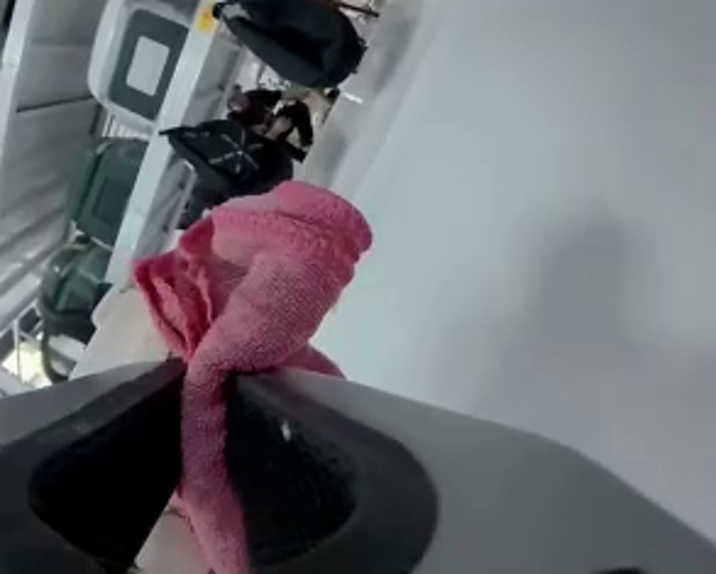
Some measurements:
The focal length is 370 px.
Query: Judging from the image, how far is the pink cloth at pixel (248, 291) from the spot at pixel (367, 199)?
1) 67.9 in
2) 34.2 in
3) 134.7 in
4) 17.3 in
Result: 4
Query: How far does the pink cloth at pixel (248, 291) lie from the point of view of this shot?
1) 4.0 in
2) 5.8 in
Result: 1
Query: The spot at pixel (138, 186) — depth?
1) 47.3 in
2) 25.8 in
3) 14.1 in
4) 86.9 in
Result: 2
